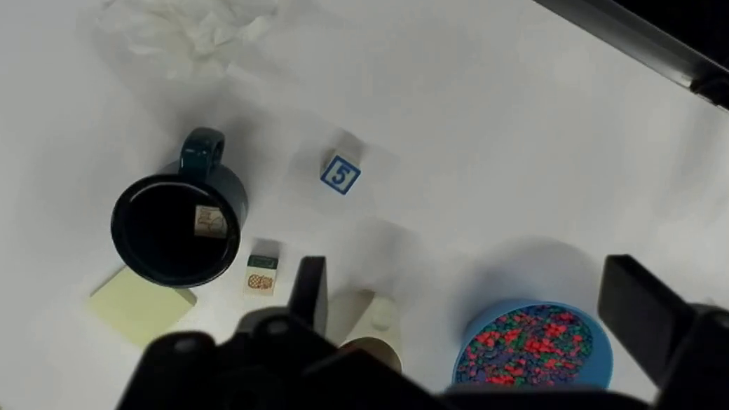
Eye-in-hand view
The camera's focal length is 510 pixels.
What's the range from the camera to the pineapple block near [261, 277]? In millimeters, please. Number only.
519
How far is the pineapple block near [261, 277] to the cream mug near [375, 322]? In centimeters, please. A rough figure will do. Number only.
13
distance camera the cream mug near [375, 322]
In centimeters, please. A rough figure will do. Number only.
48
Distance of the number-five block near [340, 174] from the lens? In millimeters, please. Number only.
495
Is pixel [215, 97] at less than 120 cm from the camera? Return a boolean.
true
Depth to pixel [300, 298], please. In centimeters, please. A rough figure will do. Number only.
13
